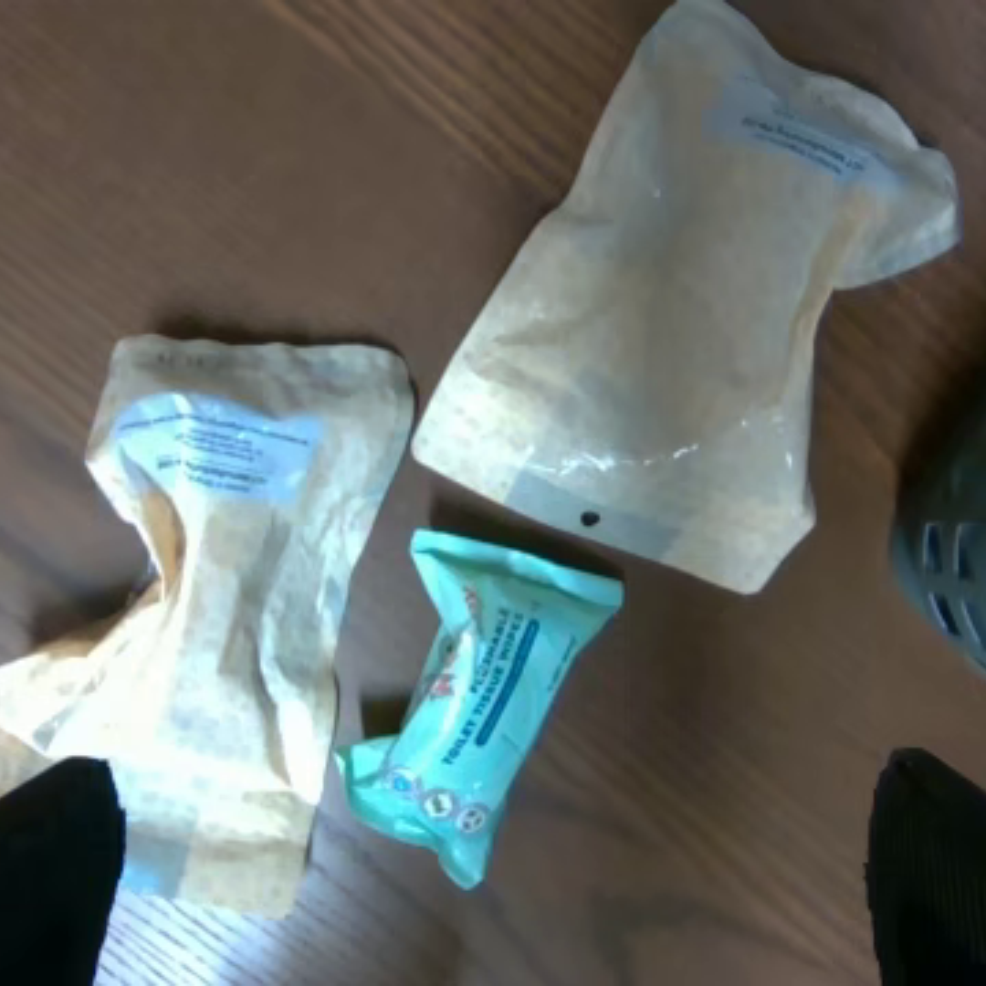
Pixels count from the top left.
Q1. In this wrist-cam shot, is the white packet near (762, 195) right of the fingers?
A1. Yes.

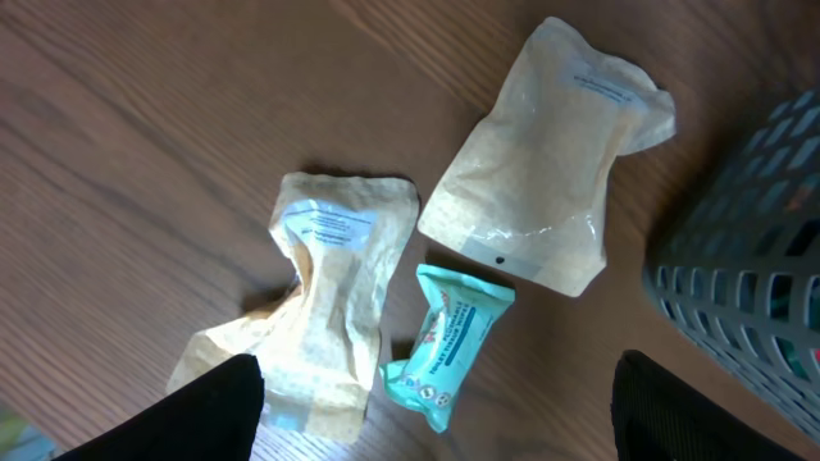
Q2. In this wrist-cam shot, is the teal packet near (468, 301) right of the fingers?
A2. Yes.

